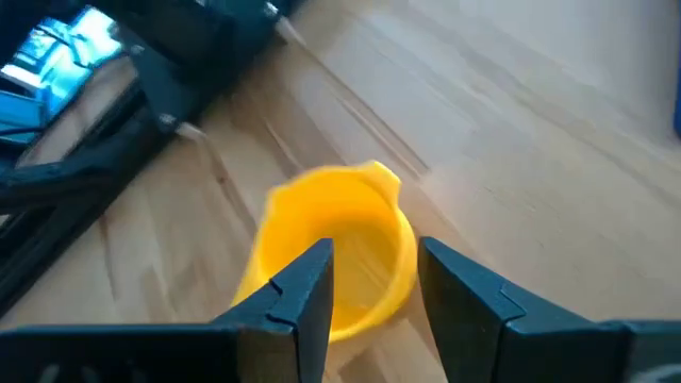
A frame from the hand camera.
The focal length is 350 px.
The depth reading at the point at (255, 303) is 6.3 cm.
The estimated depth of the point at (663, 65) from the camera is 14.7 cm.
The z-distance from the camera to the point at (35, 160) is 38.2 cm.
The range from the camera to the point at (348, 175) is 15.3 cm.
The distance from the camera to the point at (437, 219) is 16.9 cm.
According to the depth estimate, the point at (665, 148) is 13.7 cm from the camera.
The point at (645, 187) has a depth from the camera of 13.6 cm.
